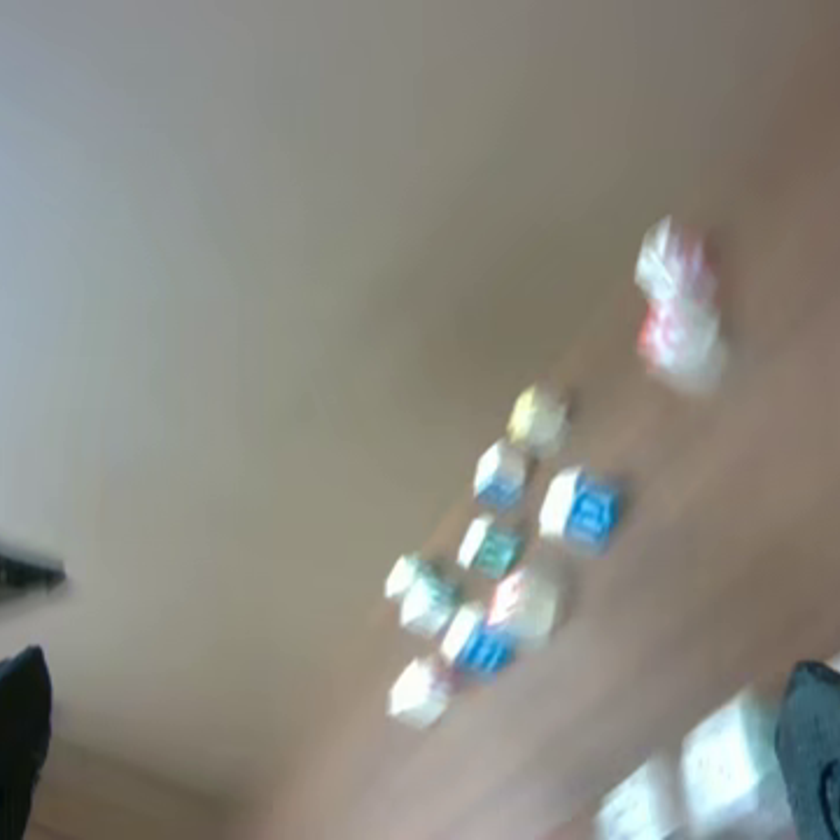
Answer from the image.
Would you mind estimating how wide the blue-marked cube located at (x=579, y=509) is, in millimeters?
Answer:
43 millimeters
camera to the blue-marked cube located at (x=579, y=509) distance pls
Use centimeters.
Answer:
44.9 centimeters
